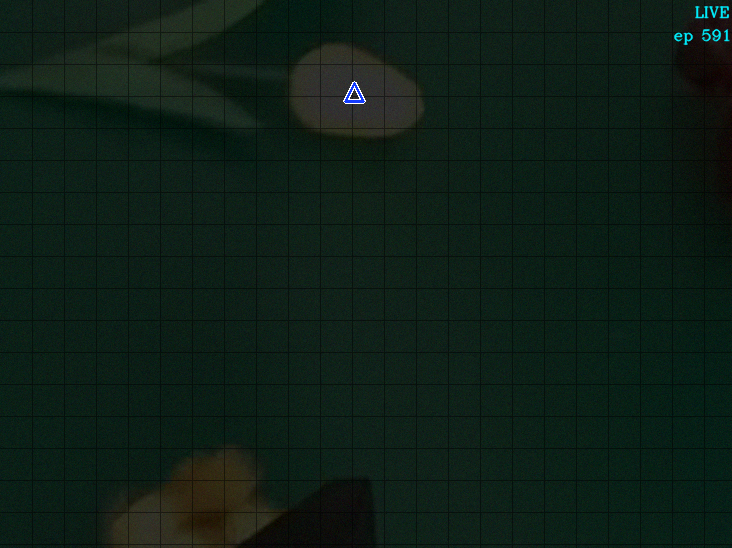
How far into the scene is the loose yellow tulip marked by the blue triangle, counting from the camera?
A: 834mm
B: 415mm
B: 415mm
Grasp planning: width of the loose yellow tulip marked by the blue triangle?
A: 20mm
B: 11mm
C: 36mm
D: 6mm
C: 36mm
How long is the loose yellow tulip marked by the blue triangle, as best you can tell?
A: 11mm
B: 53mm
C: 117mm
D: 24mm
B: 53mm
